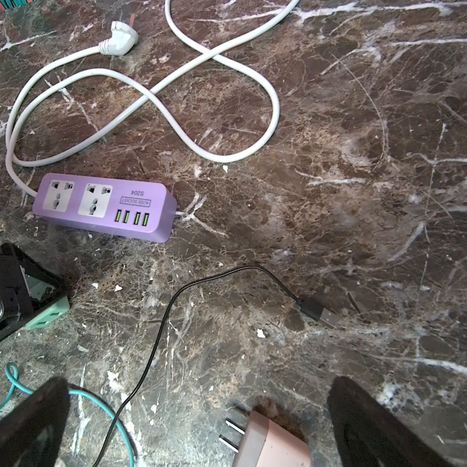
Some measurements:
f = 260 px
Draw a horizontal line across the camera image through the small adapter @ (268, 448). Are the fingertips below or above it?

Above.

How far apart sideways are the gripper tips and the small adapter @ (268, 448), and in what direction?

5.0 cm to the right.

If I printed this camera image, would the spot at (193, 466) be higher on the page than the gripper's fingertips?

No.

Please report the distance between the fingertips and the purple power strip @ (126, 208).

19.8 cm.

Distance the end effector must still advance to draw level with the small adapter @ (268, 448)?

4.1 cm.

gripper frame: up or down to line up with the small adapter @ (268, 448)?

Down.

